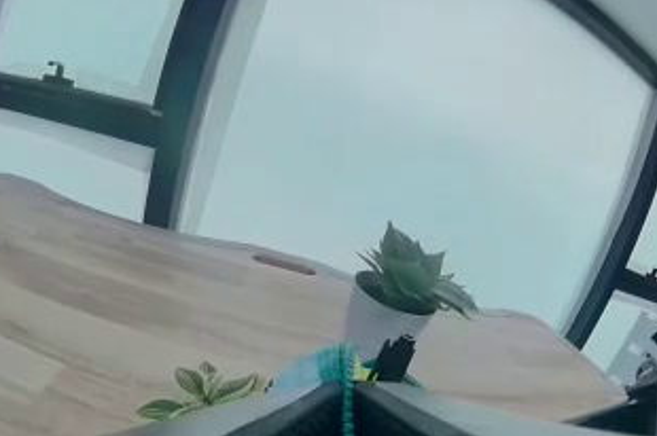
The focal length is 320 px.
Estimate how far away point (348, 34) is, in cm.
82.9
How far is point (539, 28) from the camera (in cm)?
86.5
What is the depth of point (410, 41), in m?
0.849
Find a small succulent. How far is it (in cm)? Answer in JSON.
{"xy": [405, 278], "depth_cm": 35.5}
